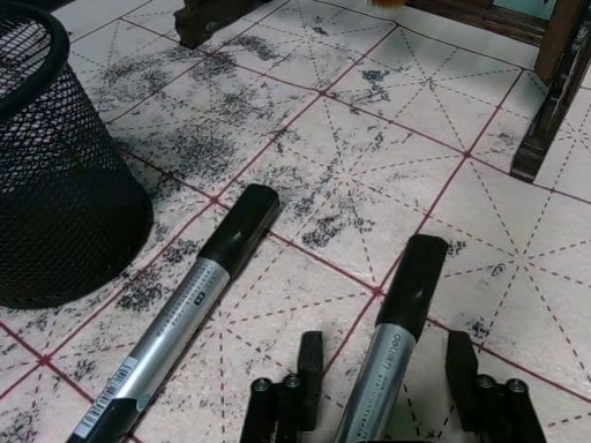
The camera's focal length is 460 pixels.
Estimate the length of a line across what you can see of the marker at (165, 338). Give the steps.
Real span ~ 1.6 cm
Edges: (149, 327), (183, 350)
Span in pixels = sqrt((183 - 149)**2 + (350 - 327)**2) = 41 px
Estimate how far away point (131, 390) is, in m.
0.17
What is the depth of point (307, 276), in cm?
20.9
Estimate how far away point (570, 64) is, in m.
0.21
